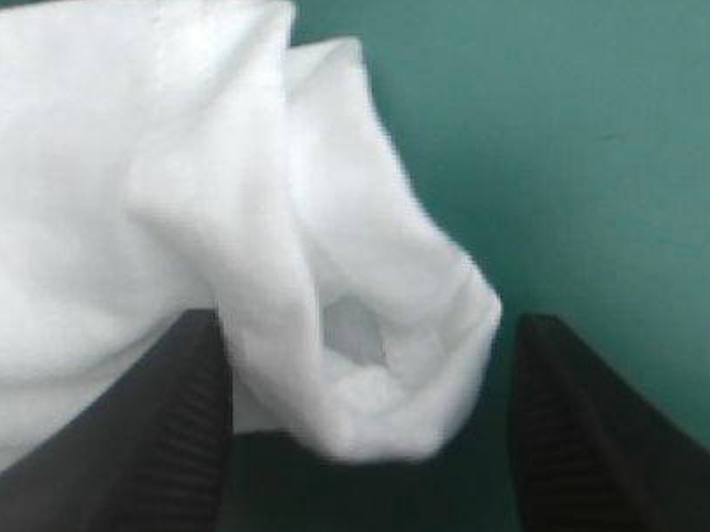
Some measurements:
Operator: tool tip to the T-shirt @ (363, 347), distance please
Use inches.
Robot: ~0.3 inches
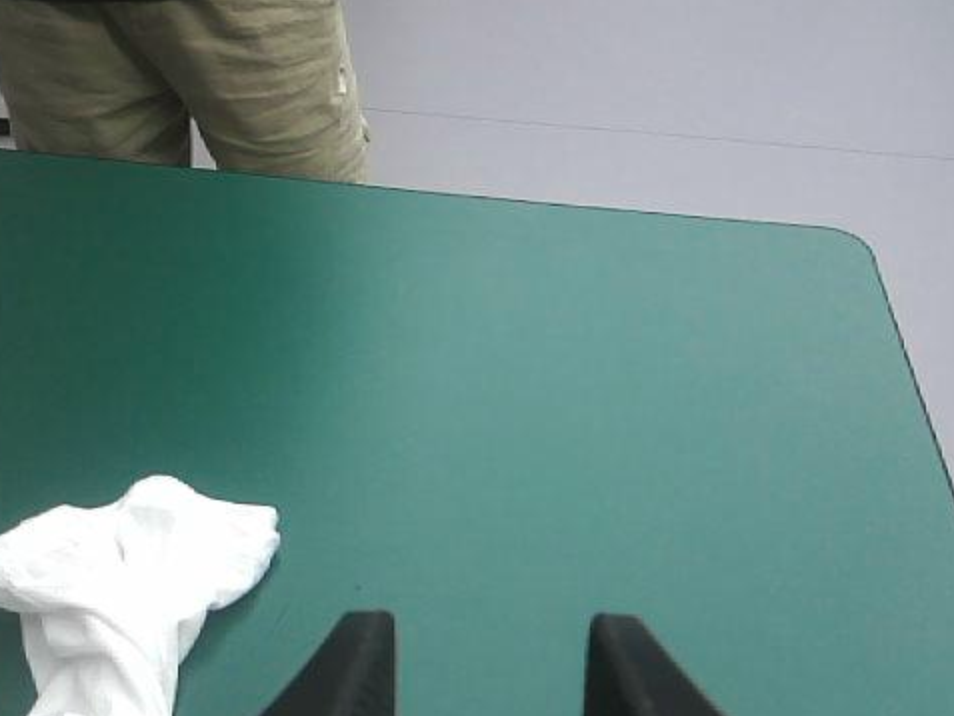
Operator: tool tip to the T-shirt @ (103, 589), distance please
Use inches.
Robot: ~15.0 inches
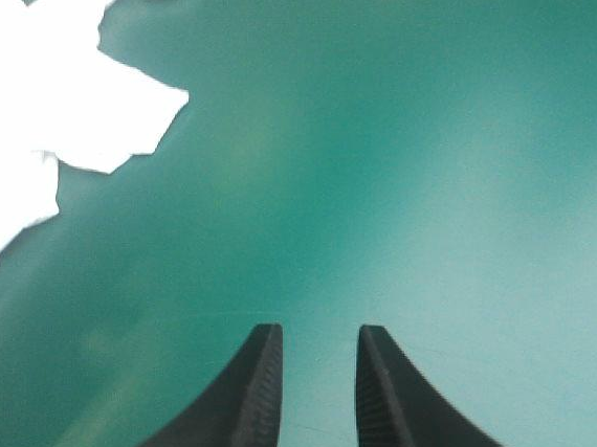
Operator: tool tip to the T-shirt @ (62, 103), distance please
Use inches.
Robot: ~15.5 inches
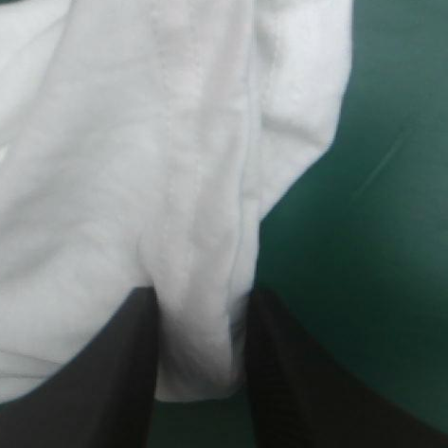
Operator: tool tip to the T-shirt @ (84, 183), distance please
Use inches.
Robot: ~1.9 inches
